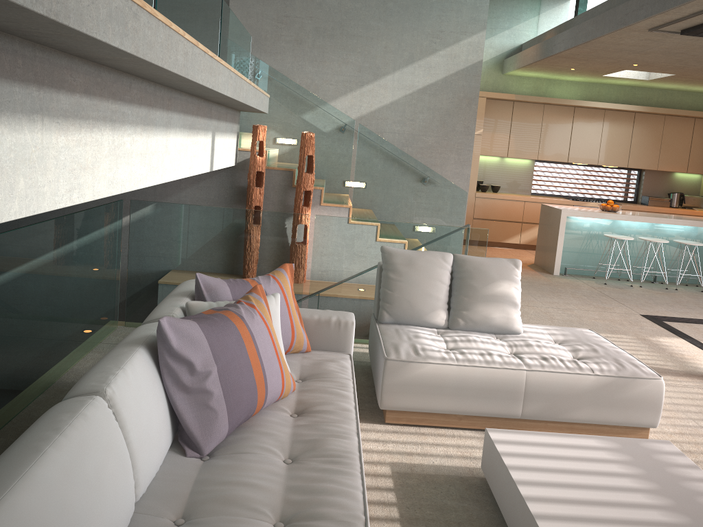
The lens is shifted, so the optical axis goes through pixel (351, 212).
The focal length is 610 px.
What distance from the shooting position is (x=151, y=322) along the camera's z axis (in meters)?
2.53

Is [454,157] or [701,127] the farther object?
[701,127]

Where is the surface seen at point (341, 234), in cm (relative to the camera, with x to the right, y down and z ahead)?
(-8, 17, 461)

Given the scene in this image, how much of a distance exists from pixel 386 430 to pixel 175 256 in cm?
216

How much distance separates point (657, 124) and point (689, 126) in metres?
0.57

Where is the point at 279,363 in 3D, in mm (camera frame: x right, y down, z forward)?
(-305, 634, 2551)

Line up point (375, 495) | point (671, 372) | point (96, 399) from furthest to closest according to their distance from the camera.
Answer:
point (671, 372) > point (375, 495) > point (96, 399)

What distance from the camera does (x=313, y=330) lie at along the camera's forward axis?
3.32m

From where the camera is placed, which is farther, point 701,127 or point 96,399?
point 701,127

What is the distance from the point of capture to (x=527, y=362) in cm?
340

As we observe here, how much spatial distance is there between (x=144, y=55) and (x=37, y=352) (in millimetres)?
1977

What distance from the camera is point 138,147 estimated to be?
3137 millimetres

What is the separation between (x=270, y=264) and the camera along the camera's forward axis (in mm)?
4615

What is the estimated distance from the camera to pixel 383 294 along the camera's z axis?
155 inches

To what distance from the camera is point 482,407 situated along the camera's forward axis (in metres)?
3.34

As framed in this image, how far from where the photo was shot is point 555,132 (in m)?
10.3

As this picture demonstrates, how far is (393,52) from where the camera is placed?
25.7 ft

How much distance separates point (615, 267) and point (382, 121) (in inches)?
151

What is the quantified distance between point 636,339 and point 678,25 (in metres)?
3.06

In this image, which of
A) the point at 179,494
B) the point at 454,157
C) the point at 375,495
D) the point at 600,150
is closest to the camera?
the point at 179,494

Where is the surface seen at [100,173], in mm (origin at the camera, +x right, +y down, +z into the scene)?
(-1095, -169, 2648)

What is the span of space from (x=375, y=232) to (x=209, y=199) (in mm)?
2626

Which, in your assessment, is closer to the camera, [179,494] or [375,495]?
[179,494]
